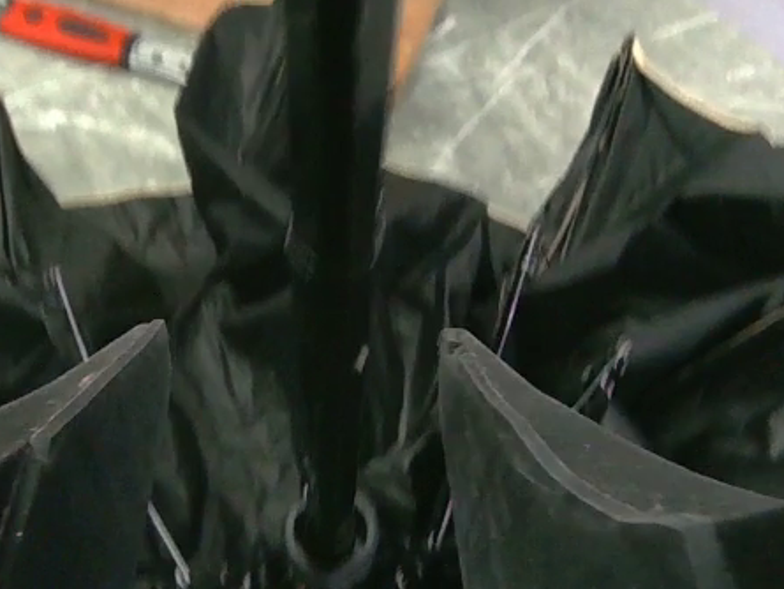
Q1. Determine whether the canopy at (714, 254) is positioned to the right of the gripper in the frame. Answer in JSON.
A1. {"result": true}

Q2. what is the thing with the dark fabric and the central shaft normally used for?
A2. it's an umbrella, normally used for keeping the rain off.

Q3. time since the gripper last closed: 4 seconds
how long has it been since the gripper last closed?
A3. it's been 4 seconds since the gripper last closed.

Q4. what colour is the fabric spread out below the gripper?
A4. black

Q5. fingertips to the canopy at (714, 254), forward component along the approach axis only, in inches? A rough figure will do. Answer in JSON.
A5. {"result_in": 6}

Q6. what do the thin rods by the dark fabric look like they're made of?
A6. they look like they're made of metal.

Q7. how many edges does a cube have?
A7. twelve edges

